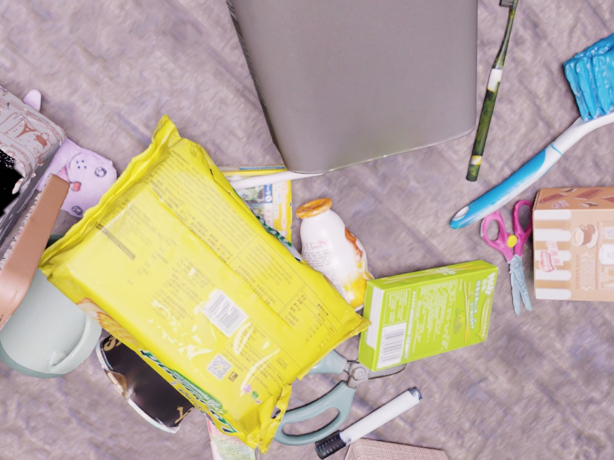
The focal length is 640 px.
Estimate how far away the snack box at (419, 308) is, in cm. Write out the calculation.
Edges: (360, 335), (491, 310)
Real span parallel to the image plane: about 13.2 cm
Span in pixels = sqrt((491 - 360)^2 + (335 - 310)^2) = 133 px
Depth = focal length * real span / span in pixels = 640 * 13.2 / 133 = 63.5 cm
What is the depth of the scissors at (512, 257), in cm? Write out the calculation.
Edges: (519, 200), (518, 314)
Real span parallel to the image plane: about 12.0 cm
Span in pixels = sqrt((519 - 518)^2 + (314 - 200)^2) = 114 px
Depth = focal length * real span / span in pixels = 640 * 12.0 / 114 = 67.4 cm
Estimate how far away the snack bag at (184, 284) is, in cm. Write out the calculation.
Edges: (102, 196), (306, 374)
Real span parallel to the image plane: about 21.8 cm
Span in pixels = sqrt((306 - 102)^2 + (374 - 196)^2) = 271 px
Depth = focal length * real span / span in pixels = 640 * 21.8 / 271 = 51.5 cm
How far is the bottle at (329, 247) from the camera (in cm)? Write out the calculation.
Edges: (297, 208), (364, 304)
Real span parallel to the image plane: about 11.0 cm
Span in pixels = sqrt((364 - 297)^2 + (304 - 208)^2) = 117 px
Depth = focal length * real span / span in pixels = 640 * 11.0 / 117 = 60.2 cm
